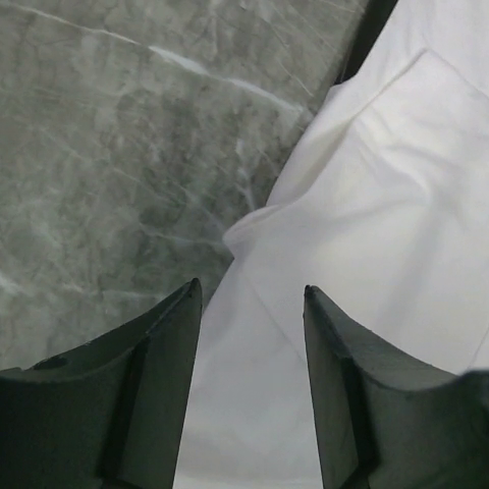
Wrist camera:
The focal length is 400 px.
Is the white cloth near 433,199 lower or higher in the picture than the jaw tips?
Higher.
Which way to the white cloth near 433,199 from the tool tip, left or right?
right
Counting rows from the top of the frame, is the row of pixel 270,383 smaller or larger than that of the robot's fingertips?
Larger.
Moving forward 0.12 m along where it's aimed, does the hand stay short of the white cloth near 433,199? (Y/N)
N.
